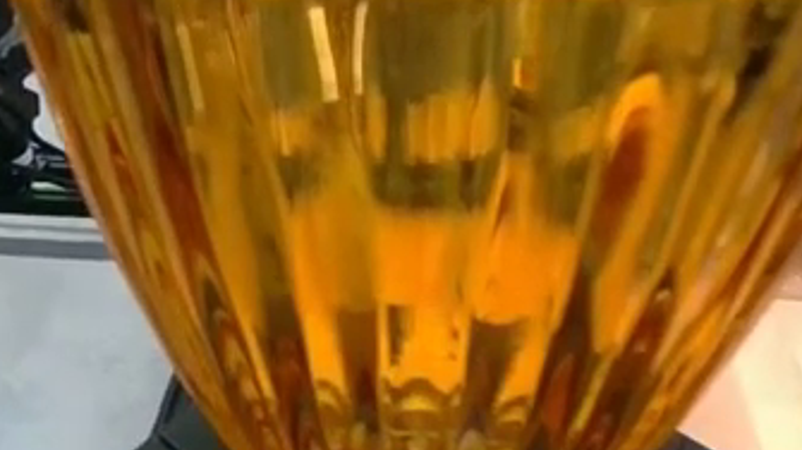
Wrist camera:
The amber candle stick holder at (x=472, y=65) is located 6.6 cm from the end effector's fingertips.
